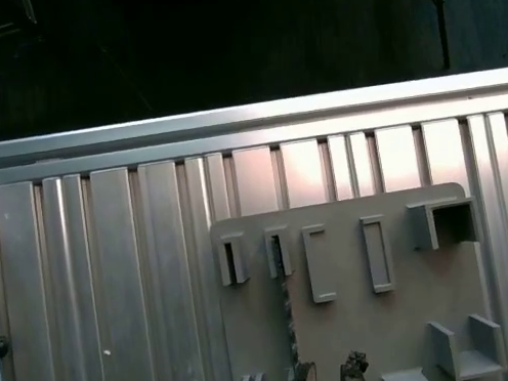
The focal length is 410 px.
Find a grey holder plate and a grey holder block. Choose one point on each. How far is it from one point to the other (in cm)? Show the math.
Grey holder plate: at (380, 269), depth ~ 31.6 cm
Grey holder block: at (485, 360), depth ~ 29.8 cm
Gap across the image ~ 9.9 cm
Depth gap = 31.6 - 29.8 = 1.8 cm
Straight-line distance = sqrt(gap across the image**2 + depth gap**2) = sqrt(9.9**2 + 1.8**2) = 10.1 cm
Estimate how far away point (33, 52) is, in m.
1.17
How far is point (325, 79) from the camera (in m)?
1.17
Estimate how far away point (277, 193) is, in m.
0.34
